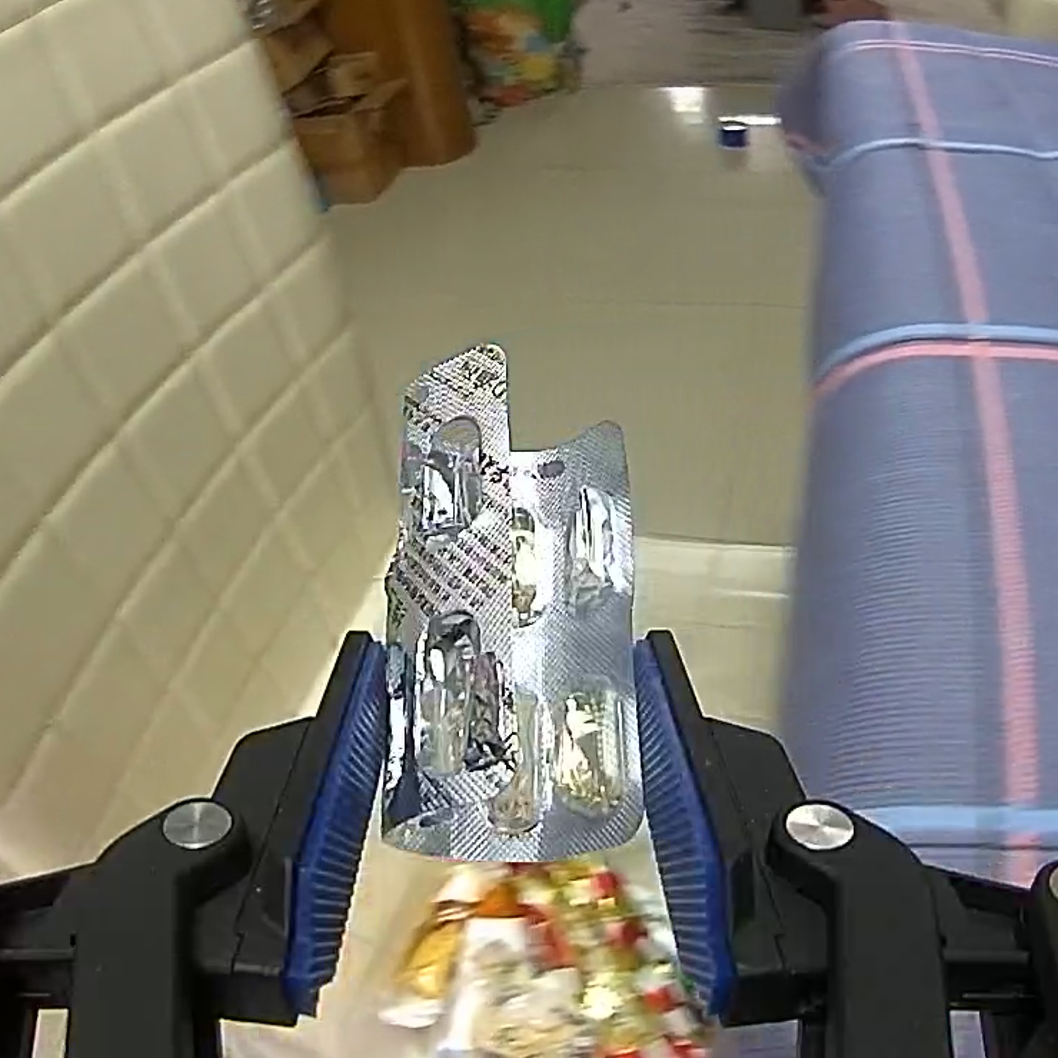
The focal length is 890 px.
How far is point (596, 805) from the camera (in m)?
0.11
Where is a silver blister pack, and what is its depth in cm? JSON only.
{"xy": [513, 571], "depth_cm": 11.6}
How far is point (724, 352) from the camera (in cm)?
151.6
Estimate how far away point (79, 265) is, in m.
0.36
